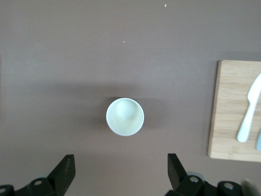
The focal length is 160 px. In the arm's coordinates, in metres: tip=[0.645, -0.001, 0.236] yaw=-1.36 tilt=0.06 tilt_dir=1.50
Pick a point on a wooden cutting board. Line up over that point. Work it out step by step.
Wooden cutting board: at (234, 110)
Where the gripper would land: (131, 113)
Gap right in the image ~ 0.243 m
Gap up in the image ~ 0.007 m
Image right, in the arm's axes = (cos(yaw), sin(yaw)) = (cos(-1.36), sin(-1.36)) = (0.209, -0.978)
Image up, in the arm's axes = (-sin(yaw), cos(yaw)) = (0.978, 0.209)
Move = gap right * image right + gap up * image up = 0.243 * (0.209, -0.978) + 0.007 * (0.978, 0.209) = (0.058, -0.236) m
New position = tip + move = (0.645, -0.001) + (0.058, -0.236) = (0.703, -0.237) m
Distance to move = sqrt(0.058**2 + (-0.236)**2) = 0.243 m
Lined up to begin with (within 0.02 m)? 0.243 >= 0.02, so no
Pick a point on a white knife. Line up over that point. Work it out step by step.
White knife: at (249, 108)
Where the gripper would land: (131, 113)
Gap right in the image ~ 0.277 m
Gap up in the image ~ 0.011 m
Image right, in the arm's axes = (cos(yaw), sin(yaw)) = (cos(-1.36), sin(-1.36)) = (0.209, -0.978)
Image up, in the arm's axes = (-sin(yaw), cos(yaw)) = (0.978, 0.209)
Move = gap right * image right + gap up * image up = 0.277 * (0.209, -0.978) + 0.011 * (0.978, 0.209) = (0.069, -0.269) m
New position = tip + move = (0.645, -0.001) + (0.069, -0.269) = (0.714, -0.270) m
Distance to move = sqrt(0.069**2 + (-0.269)**2) = 0.278 m
Lined up to begin with (within 0.02 m)? 0.278 >= 0.02, so no
